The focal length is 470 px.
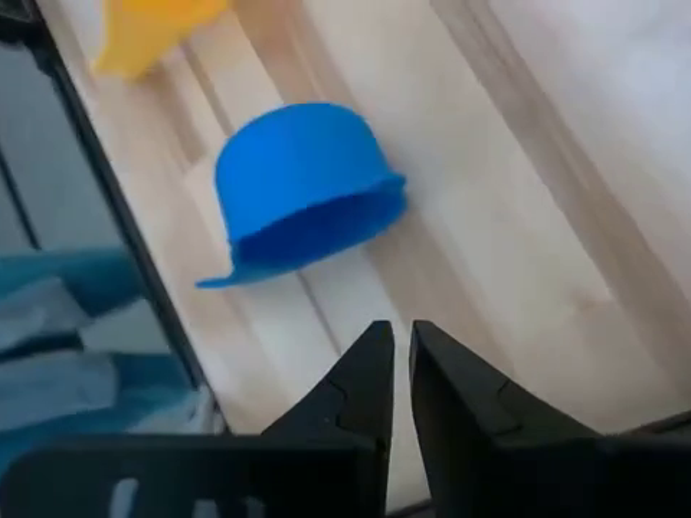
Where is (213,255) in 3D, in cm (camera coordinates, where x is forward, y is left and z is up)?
(30.0, 8.3, 0.2)

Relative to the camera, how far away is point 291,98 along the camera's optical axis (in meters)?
0.255

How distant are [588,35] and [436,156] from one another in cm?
7.6

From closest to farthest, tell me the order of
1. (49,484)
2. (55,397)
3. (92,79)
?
1. (49,484)
2. (92,79)
3. (55,397)

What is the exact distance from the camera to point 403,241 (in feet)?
0.766

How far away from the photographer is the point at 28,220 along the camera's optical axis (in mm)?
1780

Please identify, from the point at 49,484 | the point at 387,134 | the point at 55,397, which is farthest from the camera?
the point at 55,397

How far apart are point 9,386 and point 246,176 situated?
3.885 feet

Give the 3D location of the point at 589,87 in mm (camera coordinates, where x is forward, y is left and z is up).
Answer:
(183, -98, 69)

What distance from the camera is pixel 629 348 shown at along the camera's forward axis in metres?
0.188

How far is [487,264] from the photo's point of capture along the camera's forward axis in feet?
0.701

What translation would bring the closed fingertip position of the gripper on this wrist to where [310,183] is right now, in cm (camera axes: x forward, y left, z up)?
(7.6, 2.7, 4.9)

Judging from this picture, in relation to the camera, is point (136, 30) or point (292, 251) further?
point (136, 30)

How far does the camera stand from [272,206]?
186mm

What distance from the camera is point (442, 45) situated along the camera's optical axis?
0.211 m

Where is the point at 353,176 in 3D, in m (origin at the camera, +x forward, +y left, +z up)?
(0.188, -0.003, 0.033)

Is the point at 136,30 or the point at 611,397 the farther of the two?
the point at 136,30

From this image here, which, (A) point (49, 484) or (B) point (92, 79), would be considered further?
(B) point (92, 79)

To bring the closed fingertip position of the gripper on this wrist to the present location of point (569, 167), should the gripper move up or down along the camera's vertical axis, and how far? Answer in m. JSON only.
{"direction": "up", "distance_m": 0.057}

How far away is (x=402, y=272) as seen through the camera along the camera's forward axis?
0.236 meters

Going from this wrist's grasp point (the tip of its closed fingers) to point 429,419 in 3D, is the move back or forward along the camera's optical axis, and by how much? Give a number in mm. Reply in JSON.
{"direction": "back", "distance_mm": 29}

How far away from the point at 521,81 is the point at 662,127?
0.187ft

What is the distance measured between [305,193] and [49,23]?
304mm

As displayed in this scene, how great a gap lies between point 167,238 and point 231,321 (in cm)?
7.4

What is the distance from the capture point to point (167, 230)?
31.8 centimetres

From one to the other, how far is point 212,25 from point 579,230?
0.761 feet

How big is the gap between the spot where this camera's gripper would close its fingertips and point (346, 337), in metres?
0.152
